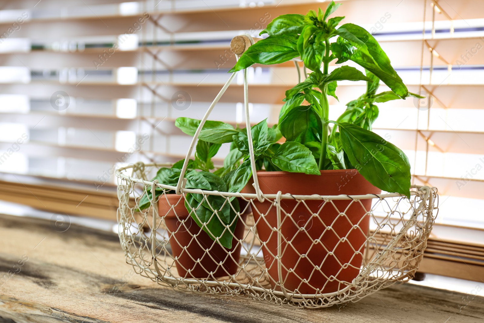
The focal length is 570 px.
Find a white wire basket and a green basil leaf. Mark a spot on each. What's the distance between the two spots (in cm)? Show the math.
White wire basket: at (273, 238), depth: about 55.8 cm
Green basil leaf: at (376, 159), depth: about 51.4 cm
Offset in the image plane: about 11.8 cm
Depth offset = 55.8 - 51.4 = 4.4 cm
Straight-line distance = sqrt(offset in the image plane^2 + depth offset^2) = sqrt(11.8^2 + 4.4^2) = 12.6 cm
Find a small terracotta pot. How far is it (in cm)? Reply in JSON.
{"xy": [313, 228], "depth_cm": 54.0}
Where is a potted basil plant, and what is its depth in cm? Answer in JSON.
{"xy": [197, 216], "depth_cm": 56.3}
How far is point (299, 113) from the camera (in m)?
0.558
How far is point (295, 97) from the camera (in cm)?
55.9
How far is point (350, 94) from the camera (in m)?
0.728
